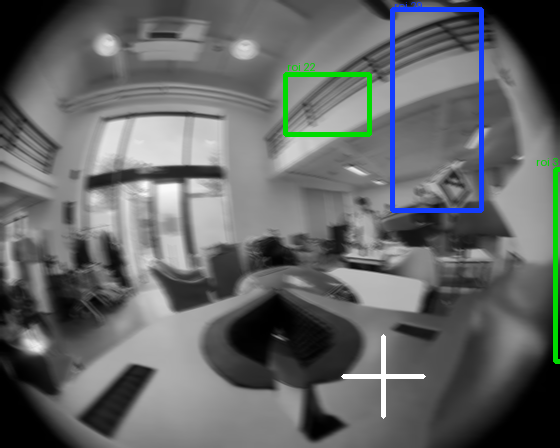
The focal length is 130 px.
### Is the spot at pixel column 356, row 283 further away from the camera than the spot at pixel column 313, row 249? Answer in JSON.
{"answer": false}

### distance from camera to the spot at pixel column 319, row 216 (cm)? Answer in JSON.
{"answer_cm": 465}

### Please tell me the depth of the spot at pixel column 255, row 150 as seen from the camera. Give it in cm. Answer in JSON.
{"answer_cm": 331}

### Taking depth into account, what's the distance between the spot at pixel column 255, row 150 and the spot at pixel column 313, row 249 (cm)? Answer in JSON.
{"answer_cm": 321}

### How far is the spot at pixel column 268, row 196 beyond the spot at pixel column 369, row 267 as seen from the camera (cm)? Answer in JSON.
{"answer_cm": 170}

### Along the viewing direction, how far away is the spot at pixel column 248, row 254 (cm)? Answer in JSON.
{"answer_cm": 262}

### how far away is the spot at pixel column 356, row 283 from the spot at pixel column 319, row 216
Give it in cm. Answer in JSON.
{"answer_cm": 422}

